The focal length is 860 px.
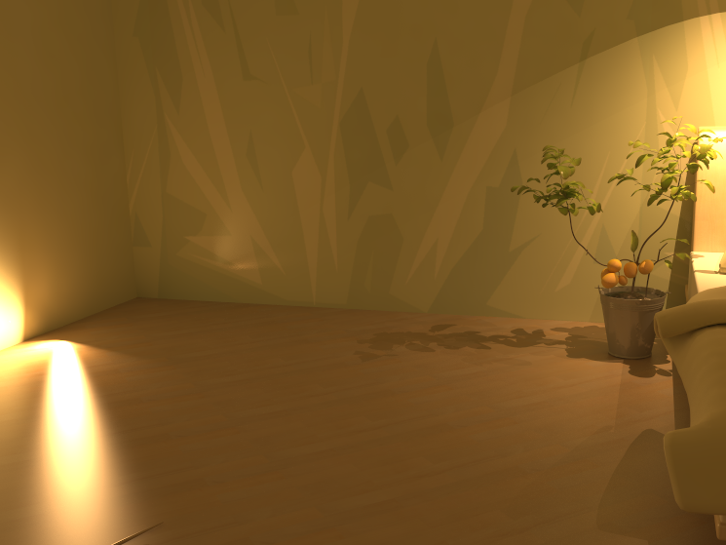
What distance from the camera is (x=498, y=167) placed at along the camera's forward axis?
3961 mm

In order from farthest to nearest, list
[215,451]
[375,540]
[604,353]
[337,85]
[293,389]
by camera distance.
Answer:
[337,85] → [604,353] → [293,389] → [215,451] → [375,540]

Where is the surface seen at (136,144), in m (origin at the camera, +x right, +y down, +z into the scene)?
(-1.16, -0.65, 4.54)

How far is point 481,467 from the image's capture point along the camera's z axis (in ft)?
7.98

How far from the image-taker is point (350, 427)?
9.08ft

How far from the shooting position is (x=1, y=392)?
323cm

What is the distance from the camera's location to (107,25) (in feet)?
14.5

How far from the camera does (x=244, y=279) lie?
177 inches

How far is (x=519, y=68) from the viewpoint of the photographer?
3845 mm

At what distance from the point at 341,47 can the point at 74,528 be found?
2.63 m

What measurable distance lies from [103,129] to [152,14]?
24.3 inches

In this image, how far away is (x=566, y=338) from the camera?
3.70m

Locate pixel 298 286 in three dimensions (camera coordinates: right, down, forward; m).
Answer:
(-0.32, 0.07, 4.41)

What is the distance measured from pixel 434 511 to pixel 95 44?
312 centimetres

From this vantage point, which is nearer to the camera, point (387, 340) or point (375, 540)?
point (375, 540)

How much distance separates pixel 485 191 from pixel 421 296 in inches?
23.9

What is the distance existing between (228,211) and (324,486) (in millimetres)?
2357

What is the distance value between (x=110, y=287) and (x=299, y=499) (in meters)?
2.55

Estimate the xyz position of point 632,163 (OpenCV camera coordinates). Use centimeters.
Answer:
(119, -48, 376)

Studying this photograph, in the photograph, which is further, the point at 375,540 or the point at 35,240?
the point at 35,240

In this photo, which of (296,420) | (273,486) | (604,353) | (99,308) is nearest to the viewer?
(273,486)

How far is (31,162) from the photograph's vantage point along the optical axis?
3.92 metres

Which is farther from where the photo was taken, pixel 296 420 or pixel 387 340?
pixel 387 340
